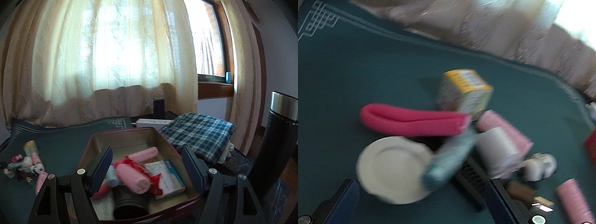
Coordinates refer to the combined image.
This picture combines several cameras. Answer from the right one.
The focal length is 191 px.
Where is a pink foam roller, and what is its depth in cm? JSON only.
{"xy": [412, 122], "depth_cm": 19.0}
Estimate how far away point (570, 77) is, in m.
0.467
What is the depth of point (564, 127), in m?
0.290
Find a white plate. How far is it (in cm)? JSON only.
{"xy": [392, 169], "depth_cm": 15.5}
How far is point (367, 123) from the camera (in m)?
0.198
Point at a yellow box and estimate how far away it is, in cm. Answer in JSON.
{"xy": [465, 91], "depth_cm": 20.3}
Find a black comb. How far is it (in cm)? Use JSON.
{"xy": [472, 181], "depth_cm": 16.7}
